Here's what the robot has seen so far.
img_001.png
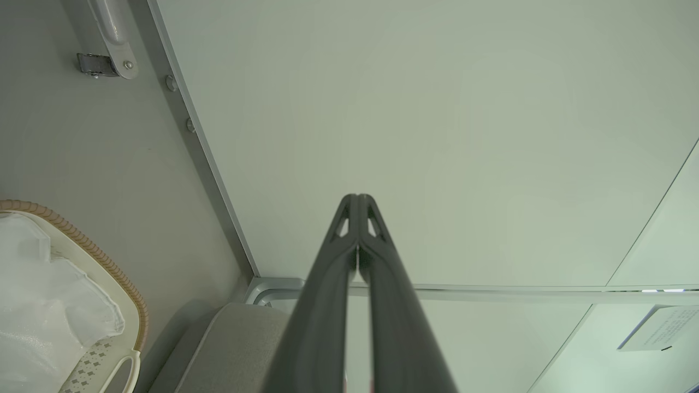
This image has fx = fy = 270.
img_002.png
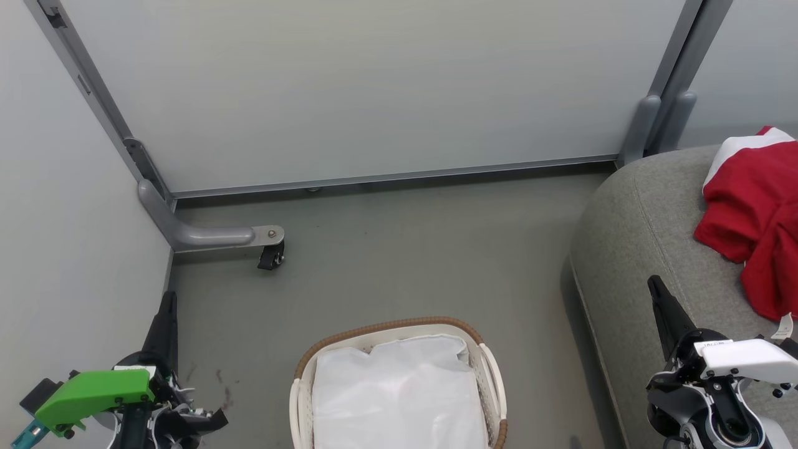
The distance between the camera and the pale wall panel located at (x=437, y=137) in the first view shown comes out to 58.1 centimeters.
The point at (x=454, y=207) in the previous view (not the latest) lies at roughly 67.8 centimeters from the camera.
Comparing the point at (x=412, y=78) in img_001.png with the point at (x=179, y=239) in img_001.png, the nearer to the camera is the point at (x=412, y=78) in img_001.png.
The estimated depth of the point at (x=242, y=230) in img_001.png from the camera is 79.6 centimeters.
